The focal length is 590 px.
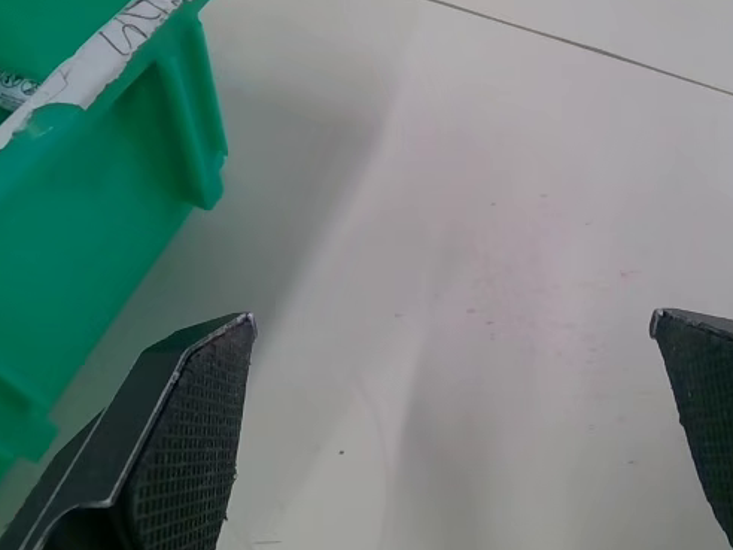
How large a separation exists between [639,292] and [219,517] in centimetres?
15.3

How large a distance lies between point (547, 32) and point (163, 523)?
0.842ft

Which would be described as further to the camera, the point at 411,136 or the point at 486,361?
the point at 411,136

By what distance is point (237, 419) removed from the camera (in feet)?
0.30

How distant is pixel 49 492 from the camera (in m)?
0.06

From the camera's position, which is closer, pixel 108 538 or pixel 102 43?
pixel 108 538

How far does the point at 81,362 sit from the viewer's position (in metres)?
0.15

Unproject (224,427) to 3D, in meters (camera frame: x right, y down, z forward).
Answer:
(-0.020, 0.022, 0.084)

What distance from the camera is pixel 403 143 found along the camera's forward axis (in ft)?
0.70

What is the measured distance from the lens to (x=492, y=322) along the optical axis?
17.6cm

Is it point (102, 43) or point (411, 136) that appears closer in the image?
point (102, 43)

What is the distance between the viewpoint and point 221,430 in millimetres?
82

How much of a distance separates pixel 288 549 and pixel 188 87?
4.69 inches

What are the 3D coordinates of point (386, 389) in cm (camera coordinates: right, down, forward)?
(0.6, 3.2, 16.1)

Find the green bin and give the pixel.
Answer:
(29, 294)

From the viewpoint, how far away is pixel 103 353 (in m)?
0.16

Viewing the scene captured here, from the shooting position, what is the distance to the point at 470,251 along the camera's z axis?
0.622 feet

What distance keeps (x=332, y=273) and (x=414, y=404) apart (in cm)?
4.8
